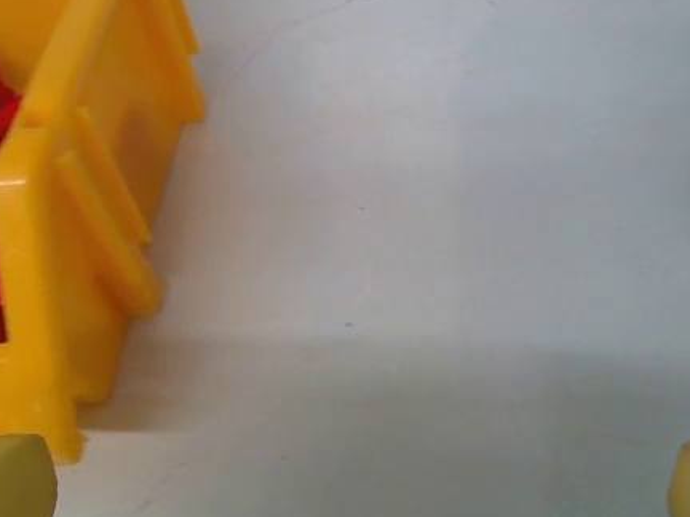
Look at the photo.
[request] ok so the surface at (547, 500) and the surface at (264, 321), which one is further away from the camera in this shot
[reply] surface at (264, 321)
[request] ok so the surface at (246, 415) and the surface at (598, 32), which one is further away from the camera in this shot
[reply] surface at (598, 32)
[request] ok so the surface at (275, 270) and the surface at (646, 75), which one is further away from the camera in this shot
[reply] surface at (646, 75)
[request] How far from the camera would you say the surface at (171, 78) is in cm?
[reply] 22.9
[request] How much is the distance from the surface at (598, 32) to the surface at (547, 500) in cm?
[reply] 19.9
